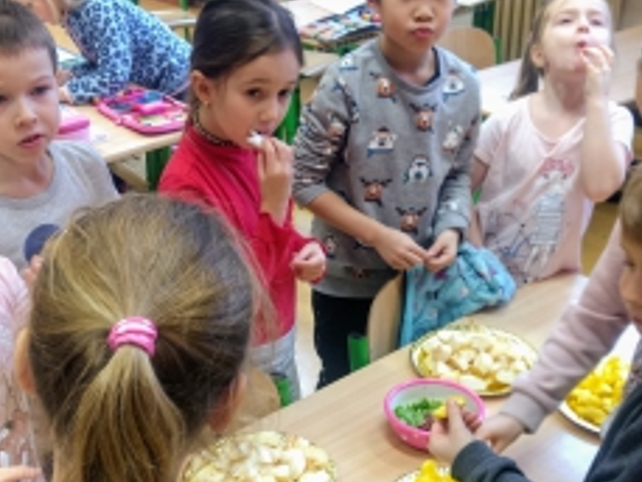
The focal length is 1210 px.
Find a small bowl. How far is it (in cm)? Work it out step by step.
Position in the image: (424, 393)
Edge pixels: (385, 416), (472, 390)
Apparent span = sqrt((472 - 385)^2 + (416 - 390)^2) = 91 px
True span ≈ 12.7 cm
Distance = focal length * true span / apparent span = 1210 * 12.7 / 91 = 168.9 cm
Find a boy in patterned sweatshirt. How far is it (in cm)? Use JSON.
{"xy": [388, 130], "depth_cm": 191.3}
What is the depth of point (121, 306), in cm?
98.2
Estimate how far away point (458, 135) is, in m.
1.976
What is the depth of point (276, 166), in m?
1.694
